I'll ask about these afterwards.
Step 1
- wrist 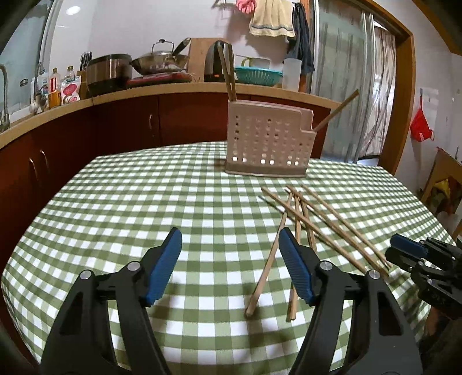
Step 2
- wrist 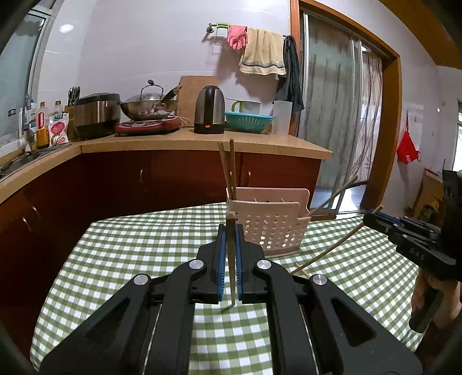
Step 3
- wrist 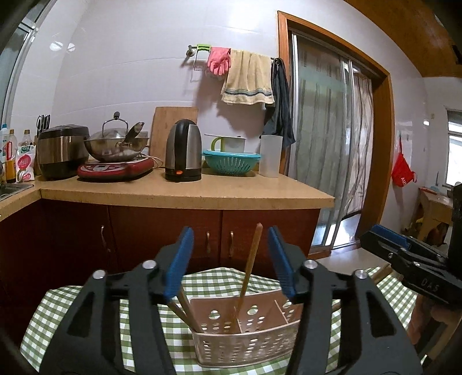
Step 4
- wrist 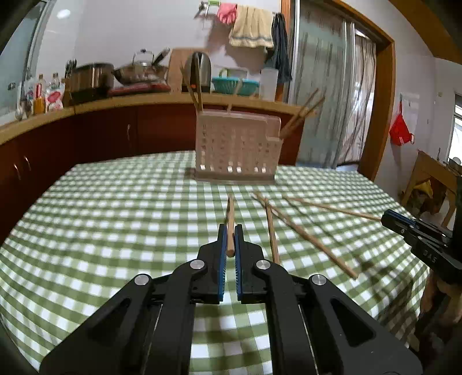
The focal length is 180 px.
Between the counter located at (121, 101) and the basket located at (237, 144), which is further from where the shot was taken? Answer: the counter
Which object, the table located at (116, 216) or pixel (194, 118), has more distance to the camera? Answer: pixel (194, 118)
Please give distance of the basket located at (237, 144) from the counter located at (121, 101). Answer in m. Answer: 0.576 m
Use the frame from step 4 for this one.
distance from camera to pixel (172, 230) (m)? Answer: 0.238 m
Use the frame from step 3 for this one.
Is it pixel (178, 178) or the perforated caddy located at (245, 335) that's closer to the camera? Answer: the perforated caddy located at (245, 335)
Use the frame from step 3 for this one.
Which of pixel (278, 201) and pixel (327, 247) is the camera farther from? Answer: pixel (327, 247)
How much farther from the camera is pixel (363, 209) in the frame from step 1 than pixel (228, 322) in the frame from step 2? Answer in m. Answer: 0.055 m
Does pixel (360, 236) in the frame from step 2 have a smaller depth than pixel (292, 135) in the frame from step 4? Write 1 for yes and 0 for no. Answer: 1
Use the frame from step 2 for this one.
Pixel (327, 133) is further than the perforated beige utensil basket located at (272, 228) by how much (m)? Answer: 1.188 m
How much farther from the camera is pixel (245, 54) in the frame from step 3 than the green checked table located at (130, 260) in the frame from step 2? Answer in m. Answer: 0.517 m
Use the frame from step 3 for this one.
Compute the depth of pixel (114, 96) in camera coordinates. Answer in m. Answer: 0.838 m
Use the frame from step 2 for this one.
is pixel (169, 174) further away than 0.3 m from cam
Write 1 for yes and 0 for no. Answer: 1
